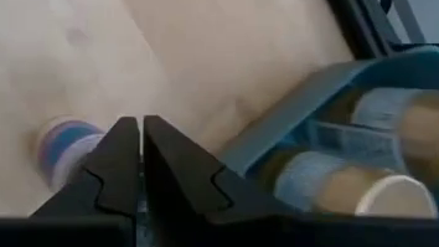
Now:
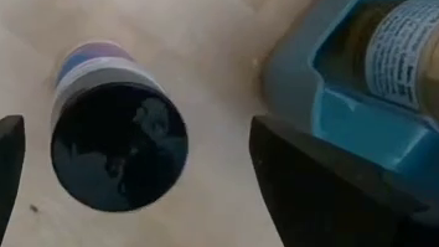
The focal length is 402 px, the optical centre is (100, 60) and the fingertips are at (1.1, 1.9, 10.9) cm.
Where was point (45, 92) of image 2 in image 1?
[23, 146]
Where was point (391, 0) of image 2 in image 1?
[295, 148]
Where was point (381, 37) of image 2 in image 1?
[289, 172]
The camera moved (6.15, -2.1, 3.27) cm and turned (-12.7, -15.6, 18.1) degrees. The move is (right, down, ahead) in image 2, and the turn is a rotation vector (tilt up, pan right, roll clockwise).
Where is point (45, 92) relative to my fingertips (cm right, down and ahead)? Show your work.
Same point in image 1: (23, 146)
Lens distortion: small
Without the rotation = (23, 146) rotated by (12.7, 15.6, -18.1) degrees = (148, 58)
Parallax in x = 148 - 45 = 103 px
Pixels from centre = 148 - 100 = 48 px
Depth = (focal length × move right - pixels from centre × move ahead) / parallax = (402 × 6.15 - 48 × 3.27) / 103 = (2472.3 - 156.96) / 103 = 2315.34 / 103 = 22.5 cm
Right of the camera = (x - centre x) × depth / focal length = (45 - 100) × 22.5 / 402 = -3.1 cm
Down from the camera = (y - centre y) × depth / focal length = (92 - 60) × 22.5 / 402 = 1.8 cm
Offset = (right, down, depth) - fingertips = (-3.1, 1.8, 22.5) - (1.1, 1.9, 10.9) = (-4.2, -0.1, 11.6) cm
Would the fingertips close on that exact spot? no
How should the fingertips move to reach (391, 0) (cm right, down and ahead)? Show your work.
Same point in image 1: (295, 148)
Lens distortion: small
Without the rotation = (295, 148) rotated by (12.7, 15.6, -18.1) degrees = (459, -30)
Parallax in x = 459 - 391 = 68 px
Pixels from centre = 459 - 100 = 359 px
Depth = (focal length × move right - pixels from centre × move ahead) / parallax = (402 × 6.15 - 359 × 3.27) / 68 = (2472.3 - 1173.93) / 68 = 1298.37 / 68 = 19.1 cm
Right of the camera ≈ 14.0 cm
Down from the camera ≈ -2.9 cm
Offset = (right, down, depth) - fingertips = (14.0, -2.9, 19.1) - (1.1, 1.9, 10.9) = (12.9, -4.8, 8.2) cm
Would the fingertips close on that exact spot? no
